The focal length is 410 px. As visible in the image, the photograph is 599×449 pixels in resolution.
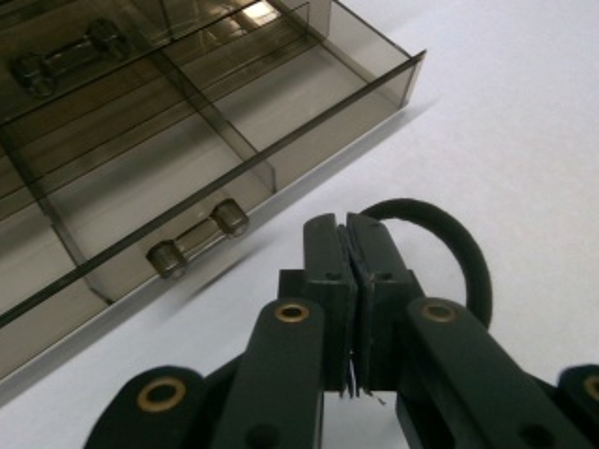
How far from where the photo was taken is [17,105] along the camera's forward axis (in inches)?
5.13

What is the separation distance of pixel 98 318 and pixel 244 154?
81 millimetres

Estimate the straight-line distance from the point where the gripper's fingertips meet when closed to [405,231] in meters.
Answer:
0.058

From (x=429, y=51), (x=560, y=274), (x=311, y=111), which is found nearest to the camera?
(x=560, y=274)

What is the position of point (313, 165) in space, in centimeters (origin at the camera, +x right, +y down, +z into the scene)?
(0.6, -2.5, 16.9)

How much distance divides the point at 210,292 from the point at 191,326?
0.013 m

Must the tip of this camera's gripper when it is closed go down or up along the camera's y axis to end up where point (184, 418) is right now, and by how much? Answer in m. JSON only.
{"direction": "down", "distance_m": 0.018}

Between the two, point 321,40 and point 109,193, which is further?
point 321,40

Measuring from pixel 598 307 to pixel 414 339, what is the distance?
0.124 metres

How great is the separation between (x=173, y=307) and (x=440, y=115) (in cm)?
14.5

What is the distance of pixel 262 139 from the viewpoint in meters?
0.180

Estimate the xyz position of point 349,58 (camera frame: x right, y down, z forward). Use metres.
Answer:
(0.024, -0.082, 0.199)

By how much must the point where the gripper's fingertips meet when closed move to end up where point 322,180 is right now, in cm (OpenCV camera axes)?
(0.0, -2.6, 5.8)

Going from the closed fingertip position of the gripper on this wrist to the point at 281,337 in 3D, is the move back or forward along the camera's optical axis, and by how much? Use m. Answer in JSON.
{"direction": "back", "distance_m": 0.049}

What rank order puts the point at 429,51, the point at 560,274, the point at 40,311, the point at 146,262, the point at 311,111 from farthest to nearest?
1. the point at 429,51
2. the point at 311,111
3. the point at 560,274
4. the point at 146,262
5. the point at 40,311

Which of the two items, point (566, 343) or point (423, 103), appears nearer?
point (566, 343)

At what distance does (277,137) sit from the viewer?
180 mm

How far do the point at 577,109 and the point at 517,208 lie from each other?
0.233ft

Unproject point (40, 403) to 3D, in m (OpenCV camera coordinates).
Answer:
(-0.083, 0.057, 0.129)

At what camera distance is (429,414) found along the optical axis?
68mm

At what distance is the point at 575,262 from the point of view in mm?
157

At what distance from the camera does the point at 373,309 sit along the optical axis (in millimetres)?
75

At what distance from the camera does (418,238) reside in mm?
160

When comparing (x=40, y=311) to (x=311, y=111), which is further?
(x=311, y=111)

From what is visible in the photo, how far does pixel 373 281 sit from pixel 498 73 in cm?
17.8

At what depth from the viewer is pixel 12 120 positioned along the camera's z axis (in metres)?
0.134

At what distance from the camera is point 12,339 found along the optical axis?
0.116 metres
